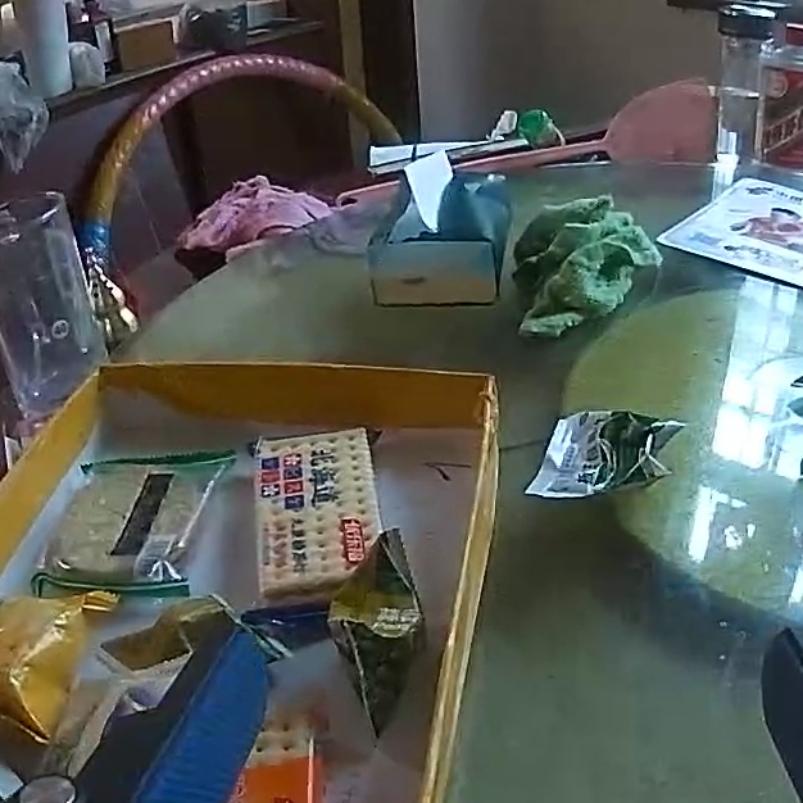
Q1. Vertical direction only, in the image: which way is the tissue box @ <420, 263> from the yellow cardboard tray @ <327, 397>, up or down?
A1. Up.

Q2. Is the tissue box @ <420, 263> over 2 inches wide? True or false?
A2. True.

